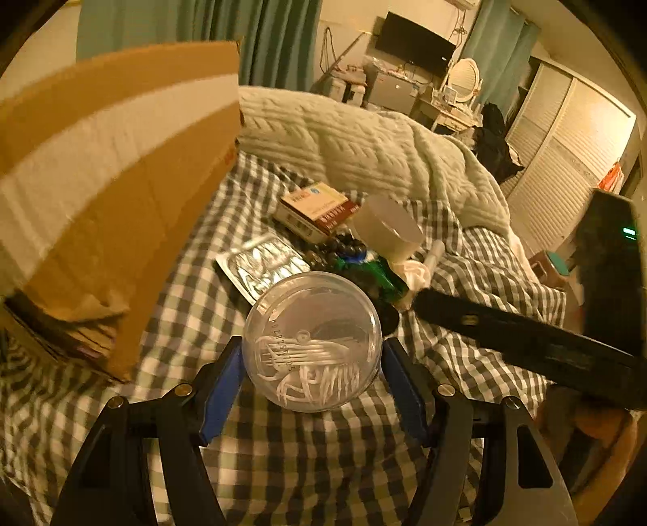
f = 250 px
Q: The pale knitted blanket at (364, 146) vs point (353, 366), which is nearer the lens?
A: Point (353, 366).
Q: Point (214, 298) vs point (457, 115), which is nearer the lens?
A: Point (214, 298).
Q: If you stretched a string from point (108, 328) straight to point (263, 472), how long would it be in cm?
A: 10.9 cm.
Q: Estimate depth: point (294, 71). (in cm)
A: 150.3 cm.
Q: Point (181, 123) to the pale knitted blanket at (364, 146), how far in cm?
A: 29.9 cm.
